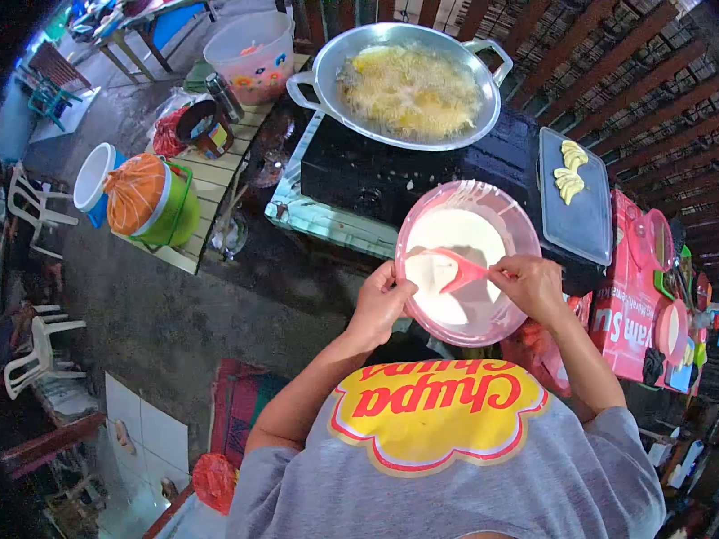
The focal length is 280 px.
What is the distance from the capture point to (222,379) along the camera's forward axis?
1.20 meters

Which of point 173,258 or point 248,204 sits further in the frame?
point 248,204

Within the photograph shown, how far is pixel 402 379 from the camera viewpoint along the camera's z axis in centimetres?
25.5

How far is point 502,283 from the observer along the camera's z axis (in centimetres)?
33.0

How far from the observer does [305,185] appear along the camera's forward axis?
50.8cm

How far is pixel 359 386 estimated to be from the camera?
258mm

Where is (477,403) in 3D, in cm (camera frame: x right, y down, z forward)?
(10.4, 12.0, 20.9)

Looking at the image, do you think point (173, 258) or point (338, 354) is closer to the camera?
point (338, 354)

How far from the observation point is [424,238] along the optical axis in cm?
44.4

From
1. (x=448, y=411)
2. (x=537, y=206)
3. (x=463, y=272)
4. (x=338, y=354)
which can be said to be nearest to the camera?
(x=448, y=411)

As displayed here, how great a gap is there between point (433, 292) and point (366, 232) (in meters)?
0.20

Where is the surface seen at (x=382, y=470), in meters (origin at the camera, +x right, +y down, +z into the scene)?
(0.014, 0.148, 0.164)

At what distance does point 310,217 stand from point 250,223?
2.595 ft

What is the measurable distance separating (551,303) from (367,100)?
1.375 ft

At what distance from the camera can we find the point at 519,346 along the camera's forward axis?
0.66 m

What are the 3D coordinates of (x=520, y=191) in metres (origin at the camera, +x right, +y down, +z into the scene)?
(0.312, -0.156, 0.461)

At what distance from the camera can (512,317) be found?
381 mm

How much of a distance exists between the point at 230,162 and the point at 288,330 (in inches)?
30.32

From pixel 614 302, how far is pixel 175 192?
1.23 meters

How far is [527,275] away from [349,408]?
25.3cm

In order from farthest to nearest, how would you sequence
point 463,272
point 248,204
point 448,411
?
point 248,204 → point 463,272 → point 448,411

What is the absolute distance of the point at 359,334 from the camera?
323 millimetres
